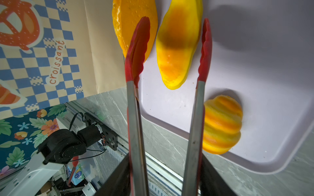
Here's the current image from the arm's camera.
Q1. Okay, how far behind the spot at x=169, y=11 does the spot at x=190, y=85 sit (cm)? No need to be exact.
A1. around 5 cm

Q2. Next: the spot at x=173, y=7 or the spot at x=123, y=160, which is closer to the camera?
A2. the spot at x=123, y=160

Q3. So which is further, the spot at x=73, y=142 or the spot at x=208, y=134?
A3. the spot at x=73, y=142

